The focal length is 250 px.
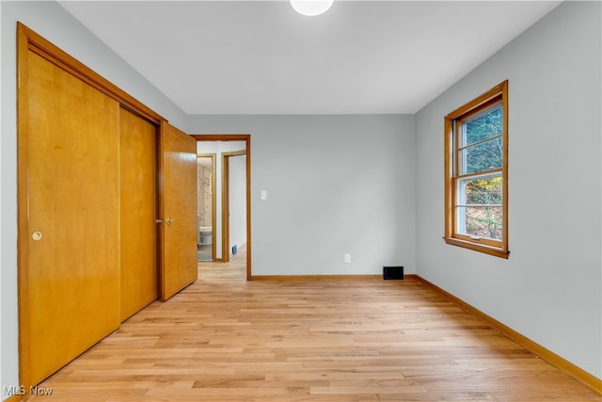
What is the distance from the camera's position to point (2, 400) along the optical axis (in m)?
1.28

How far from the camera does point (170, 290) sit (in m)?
2.93

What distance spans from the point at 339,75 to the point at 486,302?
254 centimetres

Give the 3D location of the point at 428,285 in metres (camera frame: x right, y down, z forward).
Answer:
(1.65, 1.10, 3.30)

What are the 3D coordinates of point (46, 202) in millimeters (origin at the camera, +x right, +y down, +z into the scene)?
(-1547, 11, 1546)

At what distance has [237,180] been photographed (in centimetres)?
571

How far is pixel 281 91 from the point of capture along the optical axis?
9.48 ft

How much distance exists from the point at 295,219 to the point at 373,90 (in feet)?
6.31

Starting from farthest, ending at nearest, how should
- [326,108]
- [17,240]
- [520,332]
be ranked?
[326,108] > [520,332] > [17,240]

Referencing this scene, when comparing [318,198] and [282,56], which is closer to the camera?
[282,56]

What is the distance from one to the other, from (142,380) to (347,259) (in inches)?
104

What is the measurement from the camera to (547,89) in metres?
1.75

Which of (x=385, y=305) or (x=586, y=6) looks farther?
(x=385, y=305)

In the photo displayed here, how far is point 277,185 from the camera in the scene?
144 inches

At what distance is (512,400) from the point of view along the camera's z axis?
1418mm

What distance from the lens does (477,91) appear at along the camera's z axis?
2428mm

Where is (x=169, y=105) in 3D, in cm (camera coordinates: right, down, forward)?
(-160, -116, 310)

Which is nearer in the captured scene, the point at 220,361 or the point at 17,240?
the point at 17,240

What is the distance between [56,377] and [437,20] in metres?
3.43

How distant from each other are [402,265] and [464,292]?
41.7 inches

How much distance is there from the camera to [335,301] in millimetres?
2836

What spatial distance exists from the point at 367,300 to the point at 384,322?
1.72 feet

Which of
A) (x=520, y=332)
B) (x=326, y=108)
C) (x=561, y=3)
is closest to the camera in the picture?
(x=561, y=3)
